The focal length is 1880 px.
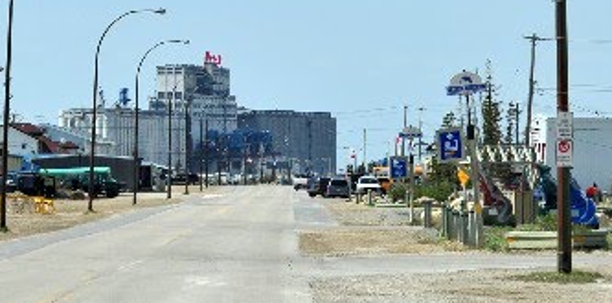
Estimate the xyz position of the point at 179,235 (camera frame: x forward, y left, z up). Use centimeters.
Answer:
(5828, 393, -262)

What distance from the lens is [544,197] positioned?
218ft

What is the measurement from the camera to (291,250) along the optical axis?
48.4m

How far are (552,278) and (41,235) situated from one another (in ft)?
96.9

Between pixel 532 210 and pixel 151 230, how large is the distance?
12.8 metres

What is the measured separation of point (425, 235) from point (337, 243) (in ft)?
13.5

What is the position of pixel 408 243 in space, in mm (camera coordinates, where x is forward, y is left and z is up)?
(51684, -2813, -2510)

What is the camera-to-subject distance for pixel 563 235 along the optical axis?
3361 centimetres

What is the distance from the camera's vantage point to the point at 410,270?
37.8 meters

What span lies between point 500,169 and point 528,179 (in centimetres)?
725

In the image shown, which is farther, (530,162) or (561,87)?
(530,162)

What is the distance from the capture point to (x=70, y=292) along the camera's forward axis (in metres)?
29.6

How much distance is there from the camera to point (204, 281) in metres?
33.2

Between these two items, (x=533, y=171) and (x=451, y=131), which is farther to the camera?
(x=533, y=171)

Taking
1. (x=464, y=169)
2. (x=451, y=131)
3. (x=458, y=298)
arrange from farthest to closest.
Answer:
1. (x=464, y=169)
2. (x=451, y=131)
3. (x=458, y=298)

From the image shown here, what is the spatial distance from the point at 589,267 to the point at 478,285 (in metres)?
5.50

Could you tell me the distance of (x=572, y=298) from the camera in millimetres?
29437

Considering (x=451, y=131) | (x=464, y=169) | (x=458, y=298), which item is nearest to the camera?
(x=458, y=298)

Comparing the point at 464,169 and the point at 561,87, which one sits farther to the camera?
the point at 464,169

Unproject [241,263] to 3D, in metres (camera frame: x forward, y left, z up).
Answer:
(40.89, 1.40, -2.43)

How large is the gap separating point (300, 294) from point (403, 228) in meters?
35.7

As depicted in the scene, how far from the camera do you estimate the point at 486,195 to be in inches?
2520

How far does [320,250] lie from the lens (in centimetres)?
4839
